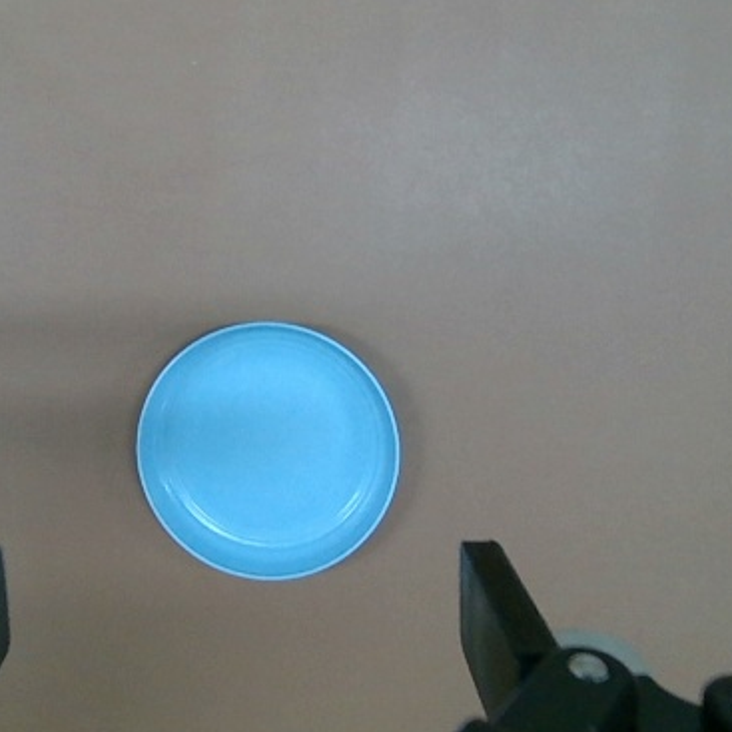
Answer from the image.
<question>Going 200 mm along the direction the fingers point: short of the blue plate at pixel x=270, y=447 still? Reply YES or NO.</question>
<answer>YES</answer>
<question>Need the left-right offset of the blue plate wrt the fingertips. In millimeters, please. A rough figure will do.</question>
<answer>3 mm to the right</answer>
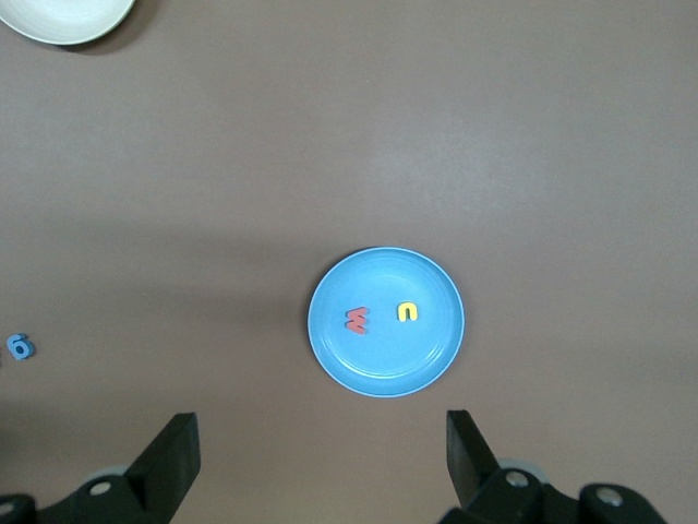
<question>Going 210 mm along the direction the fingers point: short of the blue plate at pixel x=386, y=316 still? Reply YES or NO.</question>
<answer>YES</answer>
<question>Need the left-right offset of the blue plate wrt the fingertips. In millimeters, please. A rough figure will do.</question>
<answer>60 mm to the right</answer>
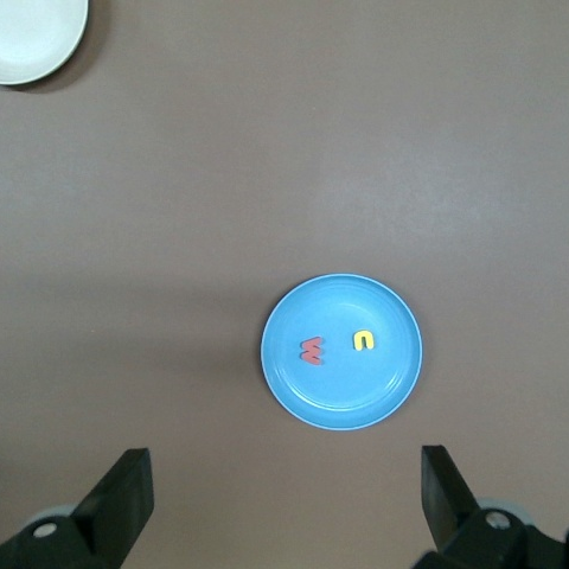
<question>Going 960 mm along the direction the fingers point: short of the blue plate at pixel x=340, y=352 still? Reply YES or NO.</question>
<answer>NO</answer>
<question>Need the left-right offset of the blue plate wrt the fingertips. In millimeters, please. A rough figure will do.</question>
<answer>44 mm to the right</answer>
